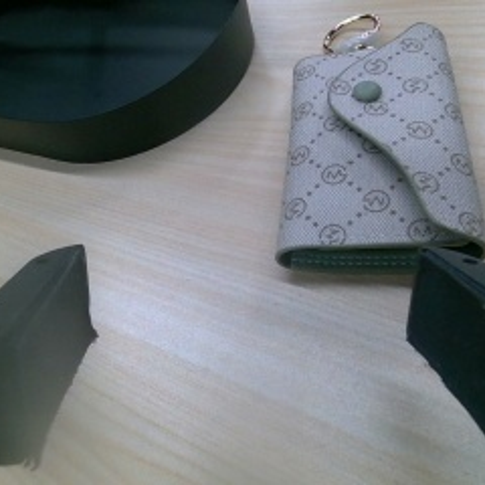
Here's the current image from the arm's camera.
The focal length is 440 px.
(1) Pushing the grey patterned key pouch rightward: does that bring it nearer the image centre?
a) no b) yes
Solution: a) no
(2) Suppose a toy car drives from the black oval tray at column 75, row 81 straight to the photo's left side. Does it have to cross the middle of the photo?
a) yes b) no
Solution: b) no
